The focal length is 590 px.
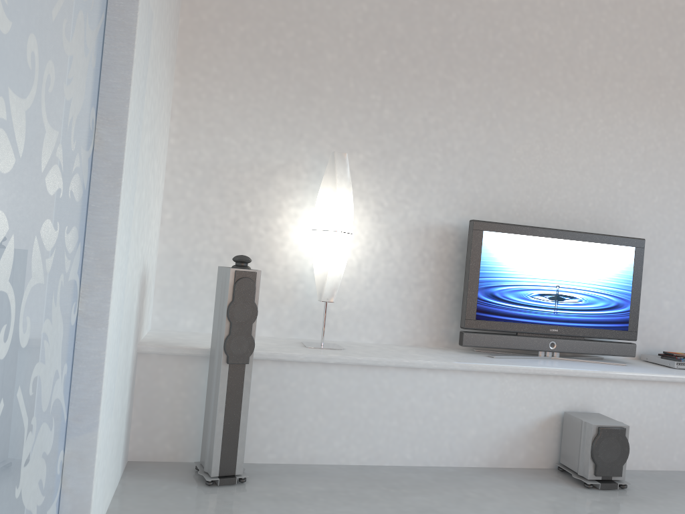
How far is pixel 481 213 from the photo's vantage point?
4335 mm

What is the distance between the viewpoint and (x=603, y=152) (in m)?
4.54

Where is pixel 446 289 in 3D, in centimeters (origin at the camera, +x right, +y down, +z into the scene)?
(75, 23, 428)

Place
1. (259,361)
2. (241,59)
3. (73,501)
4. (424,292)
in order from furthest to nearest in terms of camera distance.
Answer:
(424,292) > (241,59) > (259,361) > (73,501)

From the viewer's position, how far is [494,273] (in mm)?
4097

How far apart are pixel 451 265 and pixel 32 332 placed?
3.15 m

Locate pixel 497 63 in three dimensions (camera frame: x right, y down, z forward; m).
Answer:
(1.14, -1.42, 4.35)

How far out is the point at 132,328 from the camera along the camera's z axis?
294cm

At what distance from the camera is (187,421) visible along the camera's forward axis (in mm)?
3325

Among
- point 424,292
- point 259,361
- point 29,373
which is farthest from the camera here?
point 424,292

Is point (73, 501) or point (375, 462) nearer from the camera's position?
point (73, 501)

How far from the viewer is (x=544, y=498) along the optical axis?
3.27 m

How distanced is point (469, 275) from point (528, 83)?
1.54m

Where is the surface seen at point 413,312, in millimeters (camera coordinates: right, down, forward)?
(503, 393, 4229)

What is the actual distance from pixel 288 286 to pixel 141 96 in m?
1.83

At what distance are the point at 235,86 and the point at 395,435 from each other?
247 cm

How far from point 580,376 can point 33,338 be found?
3.26 meters

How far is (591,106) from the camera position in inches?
178

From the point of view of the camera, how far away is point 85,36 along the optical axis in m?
1.86

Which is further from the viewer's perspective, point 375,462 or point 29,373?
point 375,462

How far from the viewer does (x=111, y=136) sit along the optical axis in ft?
6.95

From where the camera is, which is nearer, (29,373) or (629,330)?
(29,373)

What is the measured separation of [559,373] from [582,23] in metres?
2.65
